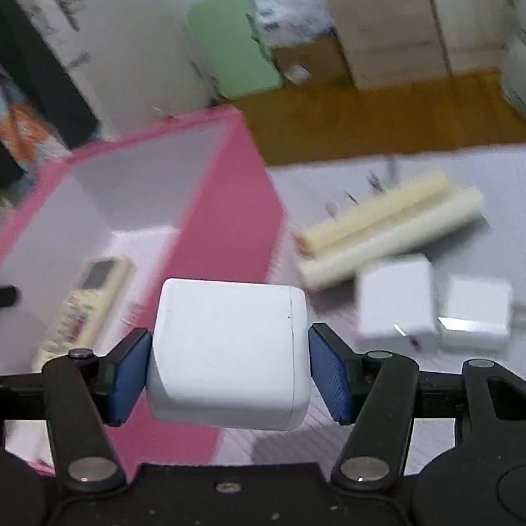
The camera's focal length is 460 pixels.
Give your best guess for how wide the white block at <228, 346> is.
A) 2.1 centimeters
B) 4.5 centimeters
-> B
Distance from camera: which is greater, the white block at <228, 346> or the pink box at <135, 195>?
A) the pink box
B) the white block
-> A
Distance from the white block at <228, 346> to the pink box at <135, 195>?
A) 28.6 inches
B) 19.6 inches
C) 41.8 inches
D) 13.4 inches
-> D
